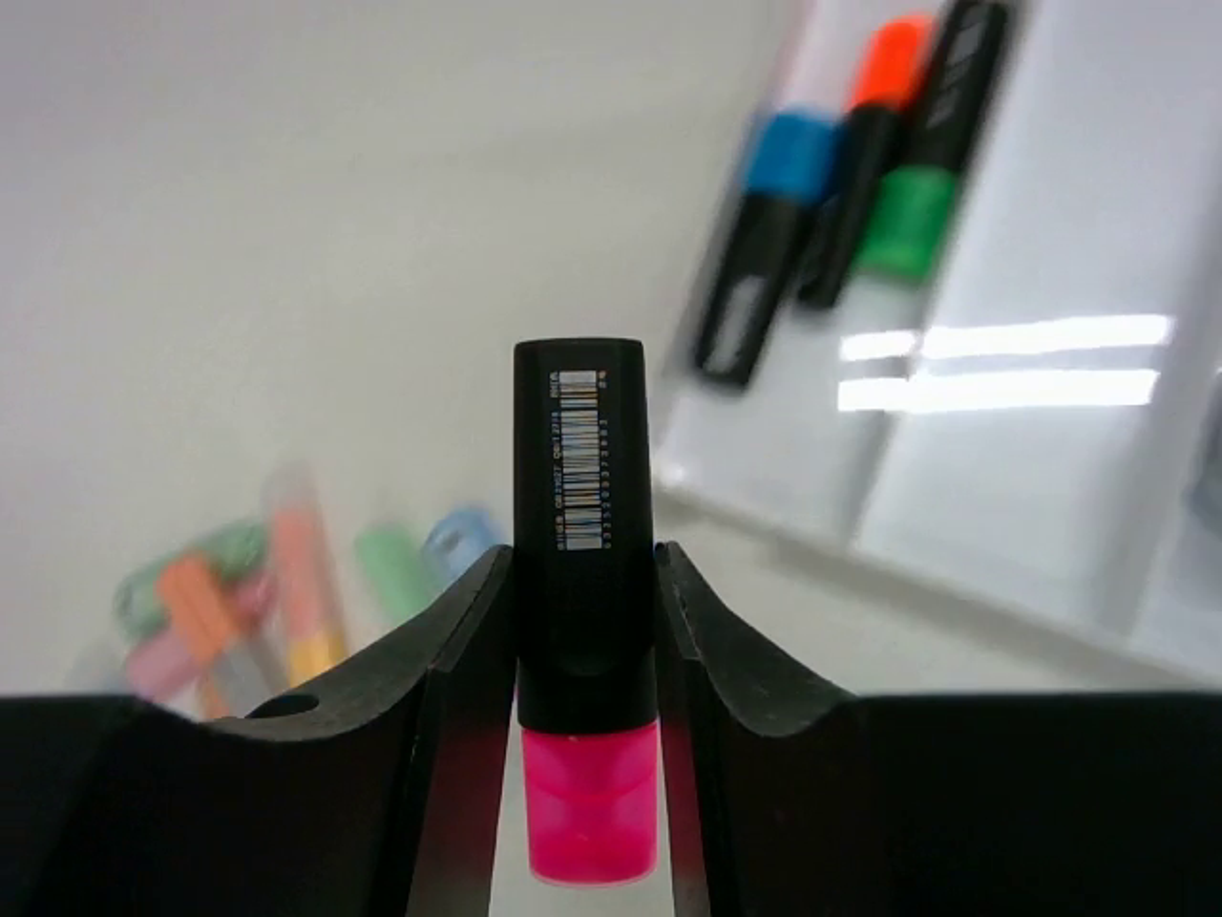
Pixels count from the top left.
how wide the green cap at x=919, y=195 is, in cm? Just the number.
2.5

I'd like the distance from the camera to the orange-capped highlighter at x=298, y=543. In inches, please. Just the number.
12.8

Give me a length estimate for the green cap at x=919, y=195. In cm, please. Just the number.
3.9

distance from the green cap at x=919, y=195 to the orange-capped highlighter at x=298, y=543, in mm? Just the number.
280

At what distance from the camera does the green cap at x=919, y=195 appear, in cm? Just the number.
25.6

